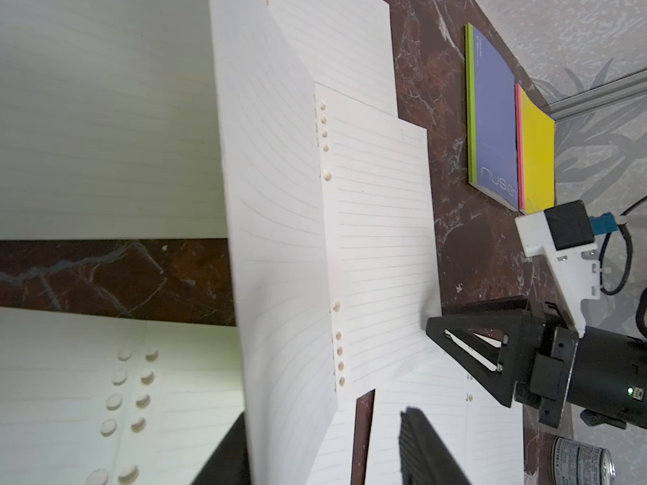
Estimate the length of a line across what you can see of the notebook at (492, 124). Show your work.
True size ≈ 22.0 cm
Opposite edges: (490, 42), (494, 198)
Size in pixels = √((494 - 490)² + (198 - 42)²) = 156 px
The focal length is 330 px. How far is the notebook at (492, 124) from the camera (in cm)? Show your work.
Depth = focal length × true size / size in pixels = 330 × 22.0 / 156 = 46.5 cm
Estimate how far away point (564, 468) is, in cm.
48.5
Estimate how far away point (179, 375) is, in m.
0.16
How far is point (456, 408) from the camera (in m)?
0.33
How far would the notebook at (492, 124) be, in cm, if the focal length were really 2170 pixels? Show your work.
Depth = focal length × true size / size in pixels = 2170 × 22.0 / 156 = 306.0 cm
